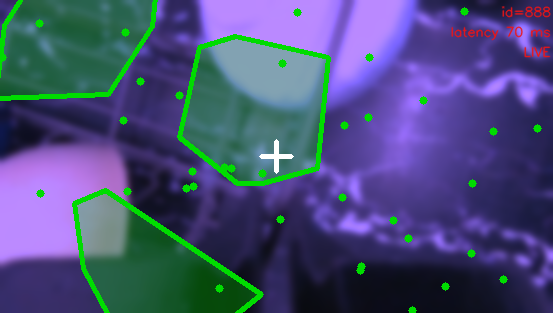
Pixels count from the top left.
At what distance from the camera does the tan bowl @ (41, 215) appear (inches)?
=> 6.6 in
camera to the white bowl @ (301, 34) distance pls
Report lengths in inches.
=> 5.7 in
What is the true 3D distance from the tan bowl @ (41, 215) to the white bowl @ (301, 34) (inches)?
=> 6.0 in
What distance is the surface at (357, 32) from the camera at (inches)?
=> 5.8 in
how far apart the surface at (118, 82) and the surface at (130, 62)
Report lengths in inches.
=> 1.8 in
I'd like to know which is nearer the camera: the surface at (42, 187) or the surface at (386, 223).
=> the surface at (42, 187)
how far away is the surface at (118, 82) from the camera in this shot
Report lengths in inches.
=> 11.8 in
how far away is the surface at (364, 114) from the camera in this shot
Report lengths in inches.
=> 11.2 in
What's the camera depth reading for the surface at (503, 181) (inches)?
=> 11.0 in
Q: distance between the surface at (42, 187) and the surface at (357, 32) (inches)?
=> 6.8 in
